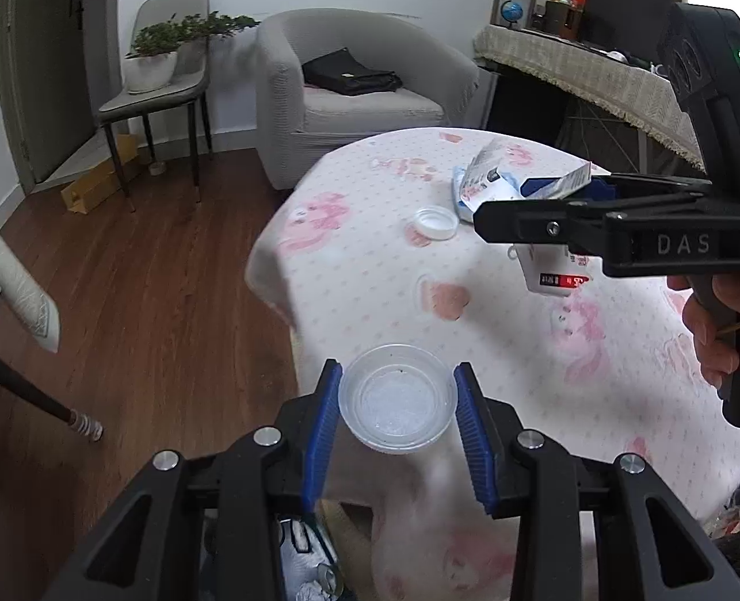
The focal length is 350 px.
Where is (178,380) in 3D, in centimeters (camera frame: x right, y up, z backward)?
(-43.1, -18.2, -69.7)

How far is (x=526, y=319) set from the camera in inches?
7.65

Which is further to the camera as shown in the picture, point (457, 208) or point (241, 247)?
point (241, 247)

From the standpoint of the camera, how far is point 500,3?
116.5cm

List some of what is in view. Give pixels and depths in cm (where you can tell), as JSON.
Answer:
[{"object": "clear plastic lid", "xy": [399, 405]}, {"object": "trash bin", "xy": [314, 590]}, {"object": "pink-patterned tablecloth", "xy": [515, 349], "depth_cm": 17.9}, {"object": "white cap", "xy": [435, 224], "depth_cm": 24.6}]

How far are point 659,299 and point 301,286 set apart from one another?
27.3cm

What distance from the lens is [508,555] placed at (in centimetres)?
11.3

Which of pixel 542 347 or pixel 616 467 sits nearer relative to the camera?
pixel 616 467

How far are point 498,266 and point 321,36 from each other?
1405mm

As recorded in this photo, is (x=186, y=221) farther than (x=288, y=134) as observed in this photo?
Yes

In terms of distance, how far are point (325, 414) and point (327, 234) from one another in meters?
0.158

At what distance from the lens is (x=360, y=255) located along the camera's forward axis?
223 mm

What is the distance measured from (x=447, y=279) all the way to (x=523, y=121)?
1595mm

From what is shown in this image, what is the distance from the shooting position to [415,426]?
112 millimetres

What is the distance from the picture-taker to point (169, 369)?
2.335 feet

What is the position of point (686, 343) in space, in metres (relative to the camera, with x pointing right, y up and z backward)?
(0.234, -0.037, -0.184)

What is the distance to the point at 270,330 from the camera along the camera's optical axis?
0.815 meters

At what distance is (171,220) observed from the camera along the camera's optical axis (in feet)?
3.597
